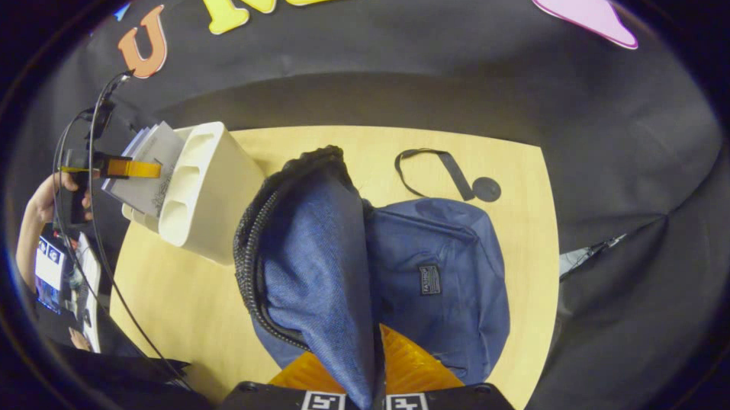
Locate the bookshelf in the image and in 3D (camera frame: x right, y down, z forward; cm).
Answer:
(208, 193), at (-26.4, -3.1, 36.9)

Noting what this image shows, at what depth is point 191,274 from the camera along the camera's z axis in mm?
479

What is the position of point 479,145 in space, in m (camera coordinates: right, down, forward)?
(0.245, -0.154, 0.496)

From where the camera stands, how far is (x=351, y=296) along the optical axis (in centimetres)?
9.9

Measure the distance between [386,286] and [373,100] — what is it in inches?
15.54

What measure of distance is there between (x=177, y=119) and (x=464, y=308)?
94.4 cm

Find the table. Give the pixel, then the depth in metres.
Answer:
[185, 309], 0.438 metres

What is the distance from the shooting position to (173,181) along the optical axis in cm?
37.4

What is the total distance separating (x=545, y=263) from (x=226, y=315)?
2.069 ft

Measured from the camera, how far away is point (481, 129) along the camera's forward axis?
481mm

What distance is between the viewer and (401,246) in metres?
0.349

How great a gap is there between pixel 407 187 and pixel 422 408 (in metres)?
0.437

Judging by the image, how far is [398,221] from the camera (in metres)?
0.338

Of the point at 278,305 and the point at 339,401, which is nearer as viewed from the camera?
the point at 339,401

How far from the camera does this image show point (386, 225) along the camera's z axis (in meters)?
0.348

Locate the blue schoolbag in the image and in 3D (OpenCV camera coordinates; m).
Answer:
(444, 277), at (0.117, 0.117, 0.340)

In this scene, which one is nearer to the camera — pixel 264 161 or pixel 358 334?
pixel 358 334

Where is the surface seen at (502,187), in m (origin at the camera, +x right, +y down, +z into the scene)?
(0.266, -0.049, 0.440)

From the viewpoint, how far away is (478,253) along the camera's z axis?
1.064ft
